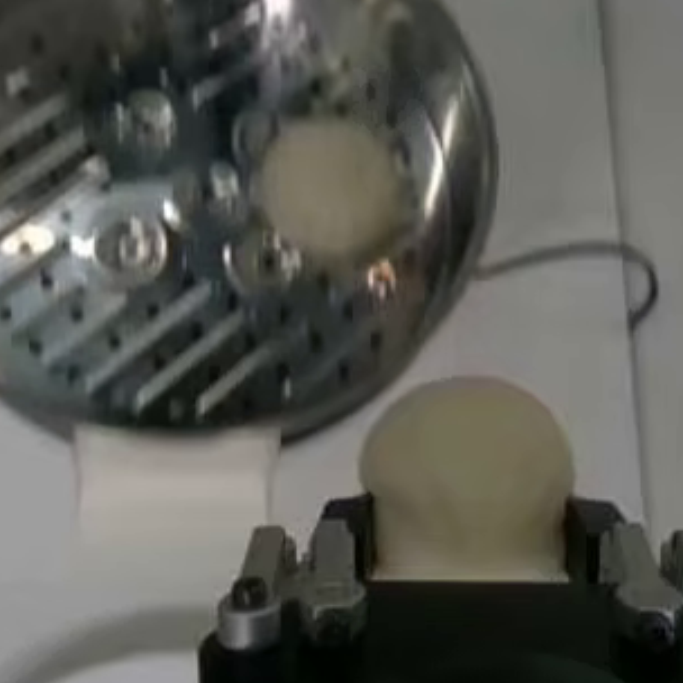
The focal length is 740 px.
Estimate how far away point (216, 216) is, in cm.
41.2
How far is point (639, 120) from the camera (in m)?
0.671
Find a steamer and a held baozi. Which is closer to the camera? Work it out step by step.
Steamer: at (153, 169), depth ≈ 41.1 cm
Held baozi: at (466, 477), depth ≈ 21.6 cm
Comparison: 21.6 < 41.1
Answer: held baozi
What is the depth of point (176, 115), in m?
0.421
